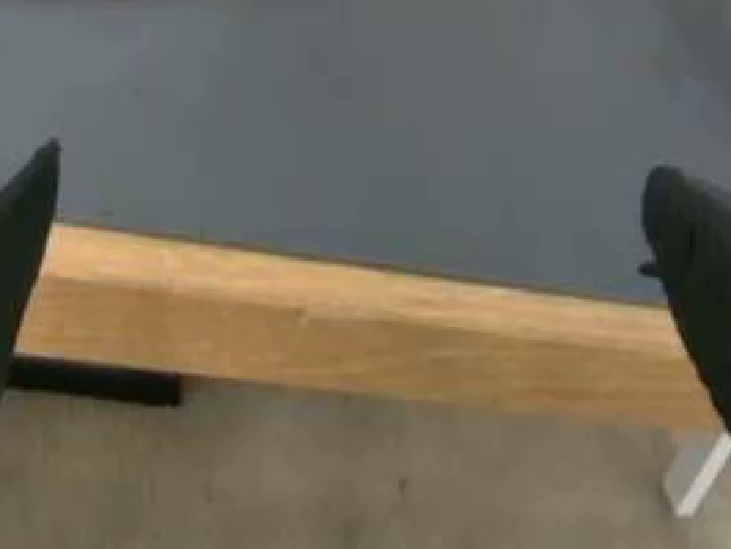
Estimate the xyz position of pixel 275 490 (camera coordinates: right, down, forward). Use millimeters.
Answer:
(-128, 225, 1090)

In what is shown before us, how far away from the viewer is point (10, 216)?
104mm

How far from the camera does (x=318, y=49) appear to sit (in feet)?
0.919

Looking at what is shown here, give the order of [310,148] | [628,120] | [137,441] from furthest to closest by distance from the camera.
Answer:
1. [137,441]
2. [628,120]
3. [310,148]

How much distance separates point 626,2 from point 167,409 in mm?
894

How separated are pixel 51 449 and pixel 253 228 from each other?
0.945 metres

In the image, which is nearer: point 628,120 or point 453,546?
point 628,120

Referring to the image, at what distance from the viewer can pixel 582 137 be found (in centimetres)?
28.5

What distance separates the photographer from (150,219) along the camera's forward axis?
201 millimetres

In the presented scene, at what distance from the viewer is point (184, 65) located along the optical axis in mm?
251

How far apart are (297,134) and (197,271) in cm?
6.0

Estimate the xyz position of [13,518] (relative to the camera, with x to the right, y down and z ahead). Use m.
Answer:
(-0.456, 0.237, 0.966)

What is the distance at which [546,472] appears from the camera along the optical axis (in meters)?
1.238

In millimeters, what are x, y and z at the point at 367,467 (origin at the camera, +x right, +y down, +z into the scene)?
(-1, 211, 1154)

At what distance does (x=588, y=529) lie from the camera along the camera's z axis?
1191 mm

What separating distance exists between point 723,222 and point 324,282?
11.3 centimetres

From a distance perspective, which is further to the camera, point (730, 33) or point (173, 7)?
point (730, 33)

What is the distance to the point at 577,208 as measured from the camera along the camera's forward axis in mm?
255

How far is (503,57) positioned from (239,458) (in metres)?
0.868

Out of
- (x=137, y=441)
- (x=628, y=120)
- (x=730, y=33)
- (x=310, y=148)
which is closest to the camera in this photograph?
(x=310, y=148)

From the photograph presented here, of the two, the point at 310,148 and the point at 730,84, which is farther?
the point at 730,84

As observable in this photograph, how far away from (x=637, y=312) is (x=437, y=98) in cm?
8.9

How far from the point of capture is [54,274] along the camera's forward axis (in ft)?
0.611
